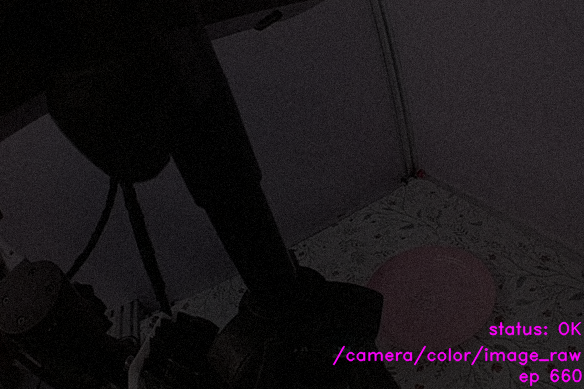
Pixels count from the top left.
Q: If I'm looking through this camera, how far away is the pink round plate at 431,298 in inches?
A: ~17.9 inches
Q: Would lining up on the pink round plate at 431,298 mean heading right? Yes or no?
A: yes
